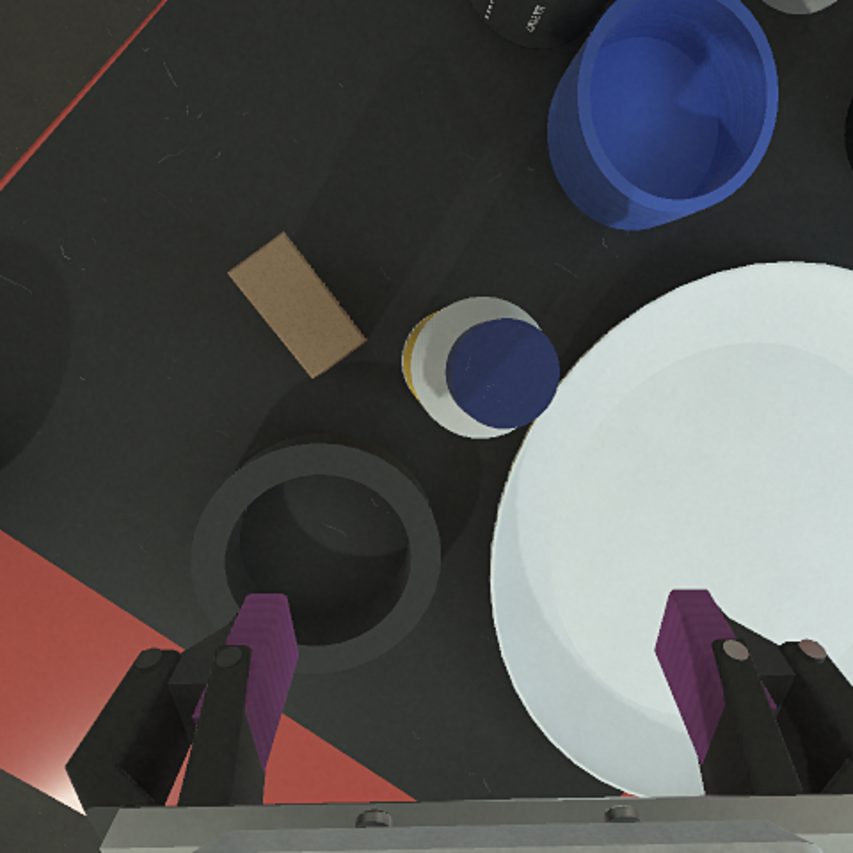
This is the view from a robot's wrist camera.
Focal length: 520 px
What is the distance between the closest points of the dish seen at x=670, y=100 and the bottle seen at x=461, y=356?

6.6 cm

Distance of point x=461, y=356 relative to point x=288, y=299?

6.7 cm

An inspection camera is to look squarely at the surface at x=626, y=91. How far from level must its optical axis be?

90°

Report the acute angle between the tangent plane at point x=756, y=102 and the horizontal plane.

90°

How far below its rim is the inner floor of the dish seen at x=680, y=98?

2.9 cm

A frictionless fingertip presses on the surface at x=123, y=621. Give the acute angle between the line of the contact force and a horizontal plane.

89°

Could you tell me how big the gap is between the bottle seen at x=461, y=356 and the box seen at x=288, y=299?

1.6 cm

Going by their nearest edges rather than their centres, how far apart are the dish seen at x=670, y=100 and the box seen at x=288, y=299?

11.0 cm

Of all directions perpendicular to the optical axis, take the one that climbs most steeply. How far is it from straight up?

79°

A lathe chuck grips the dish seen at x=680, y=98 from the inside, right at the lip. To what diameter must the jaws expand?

7.4 cm

